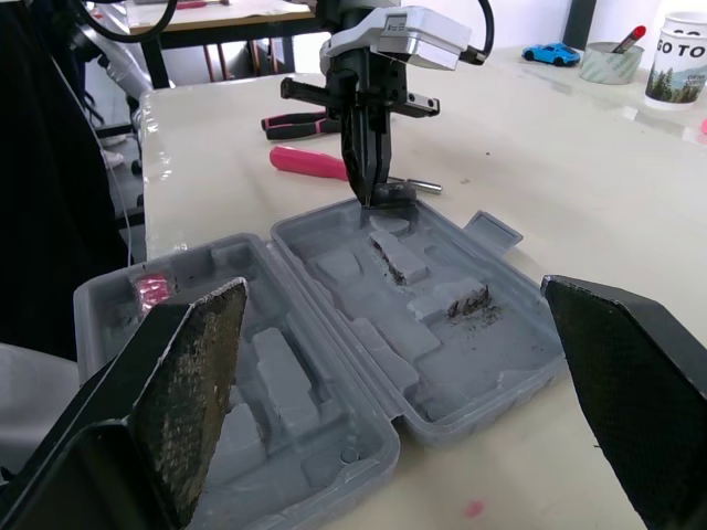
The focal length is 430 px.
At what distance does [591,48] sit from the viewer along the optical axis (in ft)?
2.211

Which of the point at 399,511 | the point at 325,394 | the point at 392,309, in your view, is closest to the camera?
the point at 399,511

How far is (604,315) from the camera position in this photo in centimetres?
7.8

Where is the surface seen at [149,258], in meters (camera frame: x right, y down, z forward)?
(-0.154, -0.004, 0.328)

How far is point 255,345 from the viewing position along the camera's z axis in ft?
0.811

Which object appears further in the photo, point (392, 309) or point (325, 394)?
point (392, 309)

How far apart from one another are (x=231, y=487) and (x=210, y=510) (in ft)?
0.039

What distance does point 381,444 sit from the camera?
0.632 ft

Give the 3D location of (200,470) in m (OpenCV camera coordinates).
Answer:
(-0.025, 0.034, 0.070)

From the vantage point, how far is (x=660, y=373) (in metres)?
0.063

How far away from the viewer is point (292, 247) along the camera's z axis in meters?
0.321

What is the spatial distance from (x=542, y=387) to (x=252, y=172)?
13.50 inches

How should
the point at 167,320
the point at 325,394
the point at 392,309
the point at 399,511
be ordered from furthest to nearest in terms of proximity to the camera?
the point at 392,309
the point at 325,394
the point at 399,511
the point at 167,320

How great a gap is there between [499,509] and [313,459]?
85 millimetres

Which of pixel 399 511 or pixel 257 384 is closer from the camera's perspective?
pixel 399 511

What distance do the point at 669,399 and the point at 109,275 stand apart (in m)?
0.297

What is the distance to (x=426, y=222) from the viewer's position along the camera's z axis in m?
0.340

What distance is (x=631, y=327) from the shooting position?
2.75 inches

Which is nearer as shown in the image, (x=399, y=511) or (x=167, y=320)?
(x=167, y=320)

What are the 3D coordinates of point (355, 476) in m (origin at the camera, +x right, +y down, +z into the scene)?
(0.001, 0.088, 0.179)

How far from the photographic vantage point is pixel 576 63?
746 mm

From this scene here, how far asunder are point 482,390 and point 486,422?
0.026m

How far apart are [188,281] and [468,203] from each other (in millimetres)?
244
